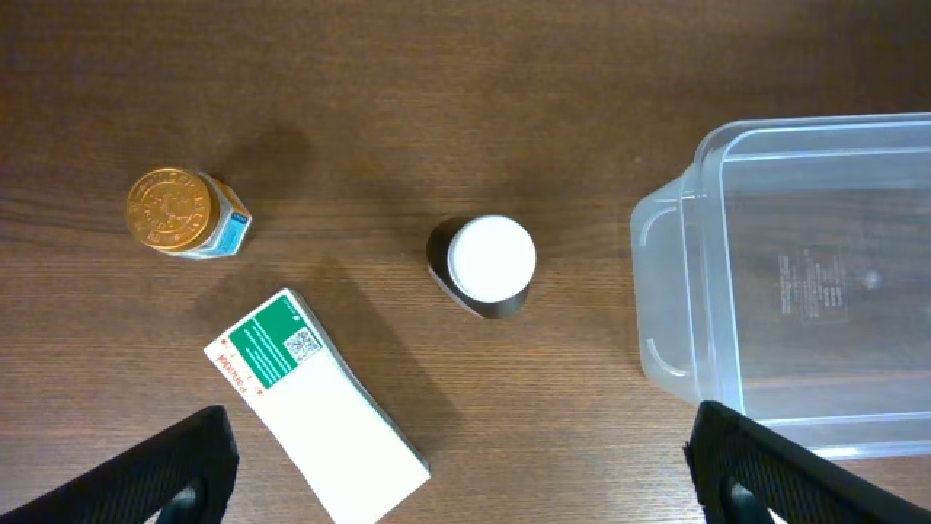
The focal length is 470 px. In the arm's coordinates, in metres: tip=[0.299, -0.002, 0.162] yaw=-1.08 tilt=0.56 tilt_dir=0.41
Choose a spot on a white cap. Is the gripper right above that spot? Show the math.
White cap: at (492, 252)
Where the gripper would land: (449, 355)
Gap right in the picture ≈ 0.012 m
Gap up in the picture ≈ 0.044 m
Picture right, in the arm's axes = (cos(yaw), sin(yaw)) = (cos(-1.08), sin(-1.08)) = (0.471, -0.882)
Picture up, in the arm's axes = (-sin(yaw), cos(yaw)) = (0.882, 0.471)
Move = gap right · picture right + gap up · picture up = 0.012 · (0.471, -0.882) + 0.044 · (0.882, 0.471) = (0.044, 0.010) m
Target = tip + move = (0.299, -0.002) + (0.044, 0.010) = (0.343, 0.008) m
Length of the move = √(0.044² + 0.010²) = 0.045 m
Lined up (within 0.02 m)? 0.045 ≥ 0.02, so no
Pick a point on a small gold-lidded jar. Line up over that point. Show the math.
Small gold-lidded jar: at (189, 219)
Where the gripper would land: (449, 355)
Gap right in the picture ≈ -0.120 m
Gap up in the picture ≈ 0.065 m
Picture right, in the arm's axes = (cos(yaw), sin(yaw)) = (cos(-1.08), sin(-1.08)) = (0.471, -0.882)
Picture up, in the arm's axes = (-sin(yaw), cos(yaw)) = (0.882, 0.471)
Move = gap right · picture right + gap up · picture up = -0.120 · (0.471, -0.882) + 0.065 · (0.882, 0.471) = (0.001, 0.136) m
Target = tip + move = (0.299, -0.002) + (0.001, 0.136) = (0.300, 0.134) m
Length of the move = √(0.001² + 0.136²) = 0.136 m
Lined up before the move (within 0.02 m)? 0.136 ≥ 0.02, so no
